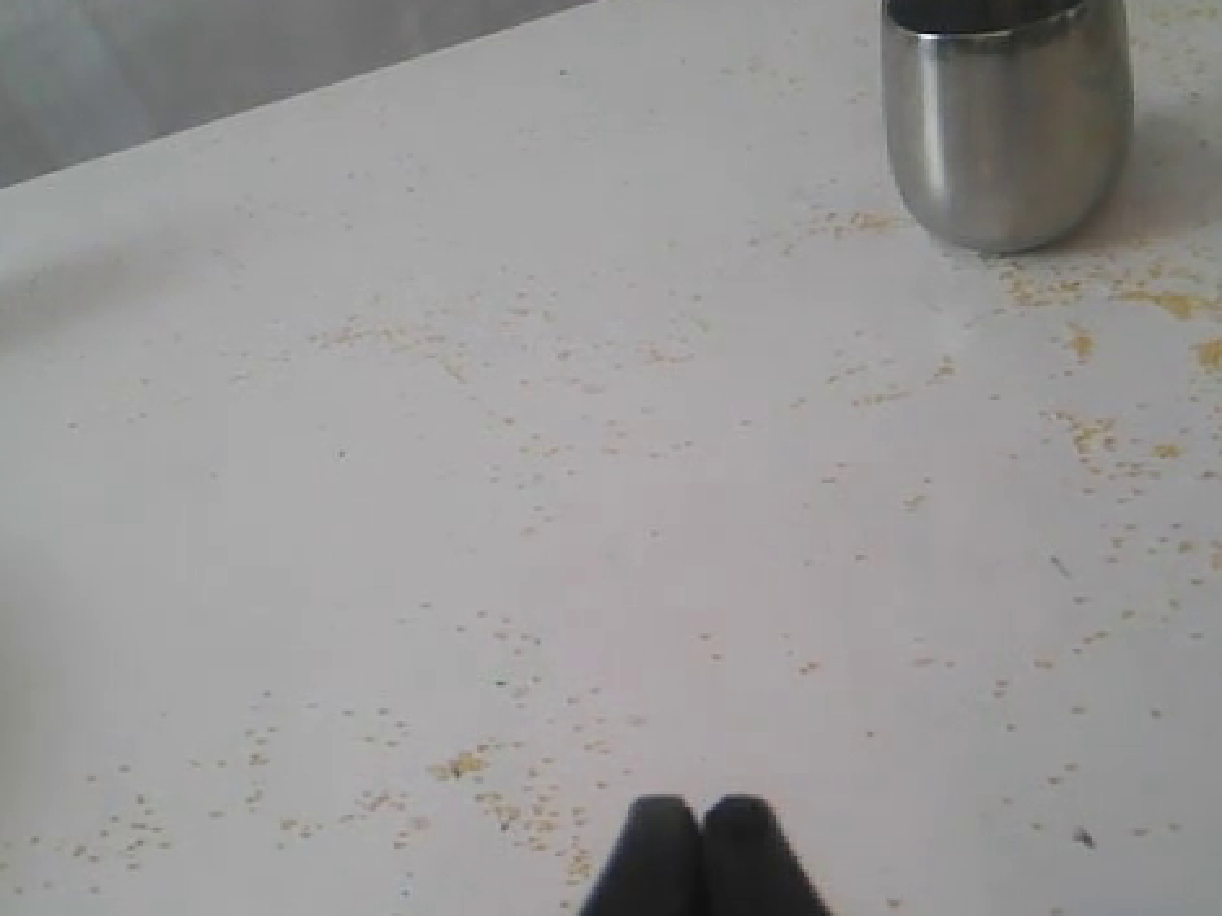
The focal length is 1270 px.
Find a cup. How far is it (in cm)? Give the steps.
Pixel: (1005, 76)
Endpoints: (886, 119), (1132, 119)
Apparent span = 1132 - 886 = 246 px
Actual span ~ 7.2 cm
Depth = focal length * actual span / apparent span = 1270 * 7.2 / 246 = 37.2 cm
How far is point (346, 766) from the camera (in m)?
0.316
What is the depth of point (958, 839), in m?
0.260
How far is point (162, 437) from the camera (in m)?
0.459
